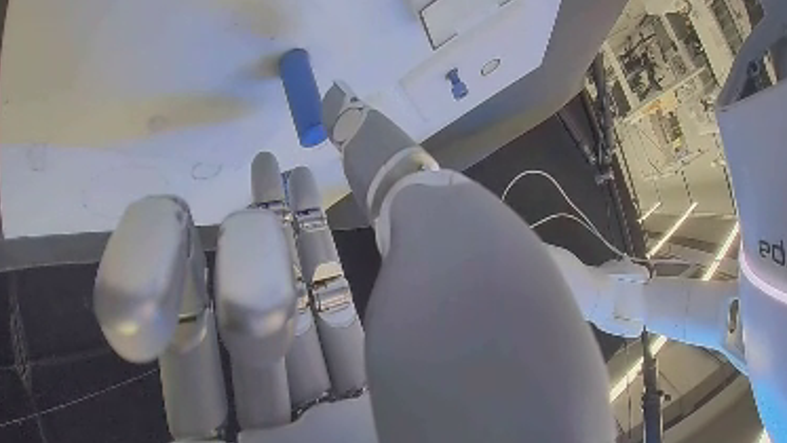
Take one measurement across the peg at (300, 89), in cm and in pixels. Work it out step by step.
Actual size ~ 4.4 cm
Edge pixels: (290, 52), (317, 145)
Size in the image = sqrt((317 - 290)**2 + (145 - 52)**2) = 97 px
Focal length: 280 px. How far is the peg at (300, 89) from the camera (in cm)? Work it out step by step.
Distance = focal length * actual size / size in the image = 280 * 4.4 / 97 = 12.7 cm
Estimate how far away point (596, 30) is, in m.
0.29
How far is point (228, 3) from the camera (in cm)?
9.9
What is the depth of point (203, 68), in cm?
12.1
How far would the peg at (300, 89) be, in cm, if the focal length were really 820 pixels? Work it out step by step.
Distance = focal length * actual size / size in the image = 820 * 4.4 / 97 = 37.2 cm
